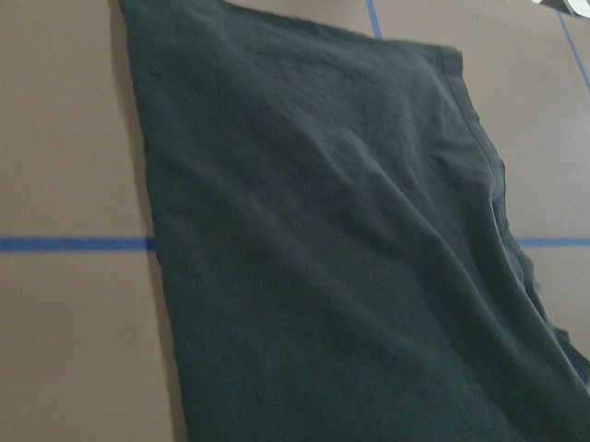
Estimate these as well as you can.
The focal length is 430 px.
Question: Is the point at (445, 51) in excess of 32 cm from the lens? Return a boolean.
Answer: True

Question: Find which of the point at (344, 238) and the point at (146, 306) lies farther from the camera. Reply in plain English.
Answer: The point at (344, 238), by depth.

Question: Which of the point at (252, 265) or the point at (321, 157) is the shorter distance from the camera? Reply in plain English.
Answer: I'd say the point at (252, 265).

Question: Give me the depth of the point at (237, 410). (in centimeters) Reply in plain English.
Answer: Roughly 26 cm.

Question: Camera-to-point at (314, 83) range? (in centimeters) Reply in plain English.
Answer: About 39 cm from the camera.

